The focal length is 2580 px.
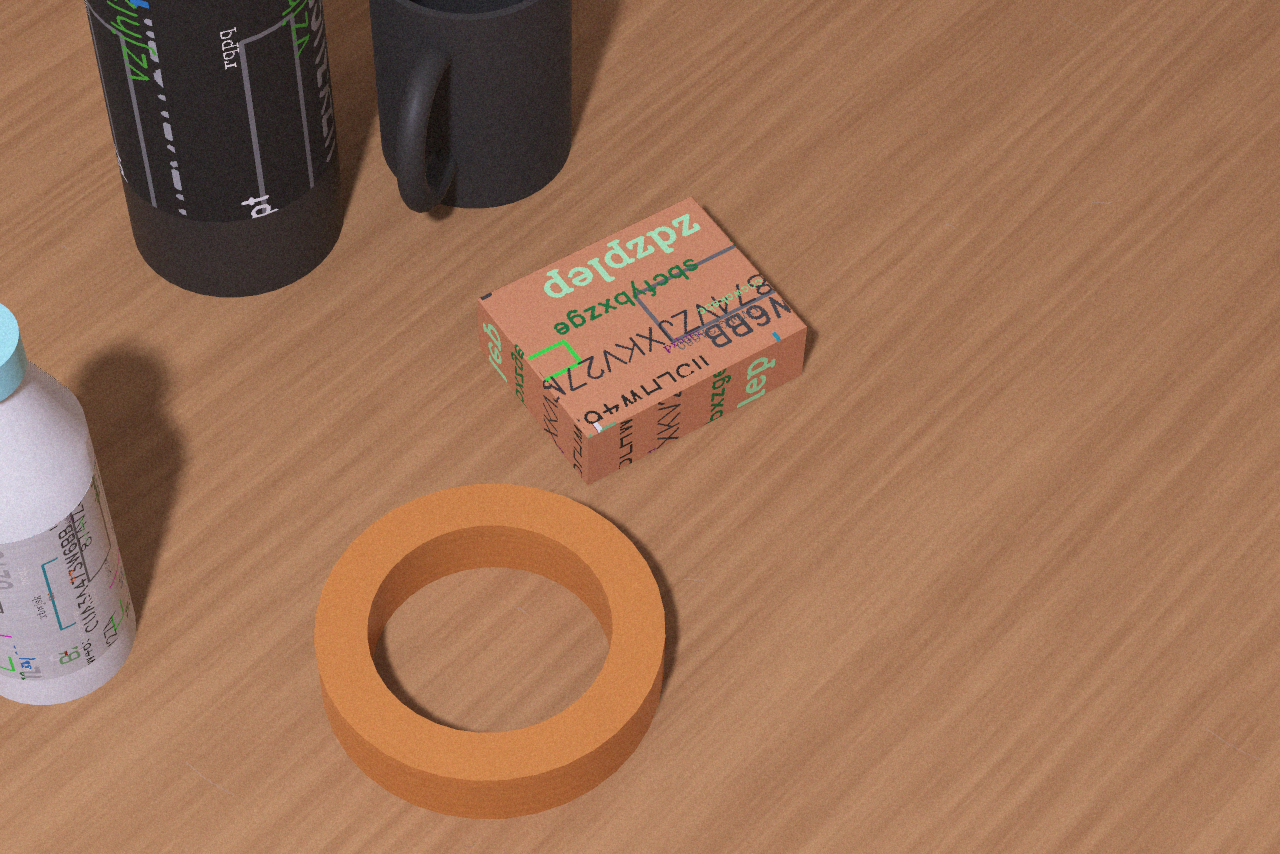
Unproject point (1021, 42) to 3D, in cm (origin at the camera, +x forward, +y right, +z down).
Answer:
(99.2, 14.7, -14.8)

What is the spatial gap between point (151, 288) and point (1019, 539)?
1.033ft

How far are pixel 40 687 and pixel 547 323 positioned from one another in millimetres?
205

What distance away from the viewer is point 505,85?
0.89 m

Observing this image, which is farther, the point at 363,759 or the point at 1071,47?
the point at 1071,47

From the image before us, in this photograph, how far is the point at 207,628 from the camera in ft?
2.71

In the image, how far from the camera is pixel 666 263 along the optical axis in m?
0.88

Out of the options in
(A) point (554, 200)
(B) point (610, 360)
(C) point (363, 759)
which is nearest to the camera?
(C) point (363, 759)

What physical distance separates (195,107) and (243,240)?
6.7cm

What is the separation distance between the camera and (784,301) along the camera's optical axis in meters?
0.88

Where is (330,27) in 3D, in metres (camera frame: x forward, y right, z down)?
(0.989, -0.119, -0.153)

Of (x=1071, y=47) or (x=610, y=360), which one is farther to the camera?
(x=1071, y=47)

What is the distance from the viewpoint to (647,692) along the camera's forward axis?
2.581ft

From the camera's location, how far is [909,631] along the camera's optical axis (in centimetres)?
83.0

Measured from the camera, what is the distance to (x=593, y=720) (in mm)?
780

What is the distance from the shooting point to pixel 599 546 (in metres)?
0.82

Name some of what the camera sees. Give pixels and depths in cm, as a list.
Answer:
- mug [473,97]: 88.9 cm

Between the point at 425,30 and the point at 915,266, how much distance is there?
195mm
